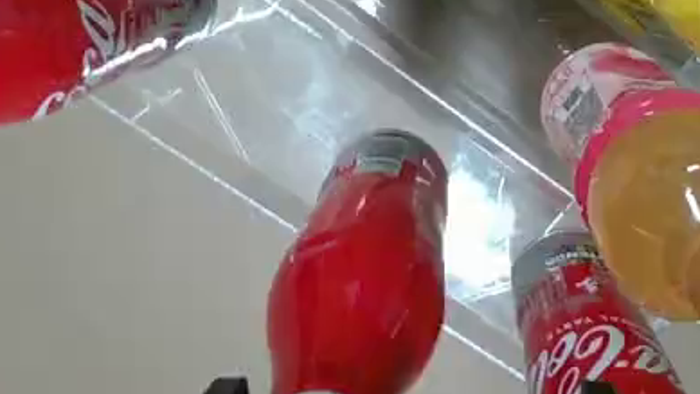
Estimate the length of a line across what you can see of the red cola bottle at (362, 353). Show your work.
True size ~ 4.1 cm
Endpoints: (269, 322), (419, 372)
Size in pixels = sqrt((419 - 269)**2 + (372 - 322)**2) = 158 px
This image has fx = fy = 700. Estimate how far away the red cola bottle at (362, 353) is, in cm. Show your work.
Distance = focal length * true size / size in pixels = 700 * 4.1 / 158 = 18.2 cm
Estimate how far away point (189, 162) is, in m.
0.435
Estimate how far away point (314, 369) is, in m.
0.156
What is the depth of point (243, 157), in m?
0.432
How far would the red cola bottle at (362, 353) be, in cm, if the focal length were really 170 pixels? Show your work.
Distance = focal length * true size / size in pixels = 170 * 4.1 / 158 = 4.4 cm
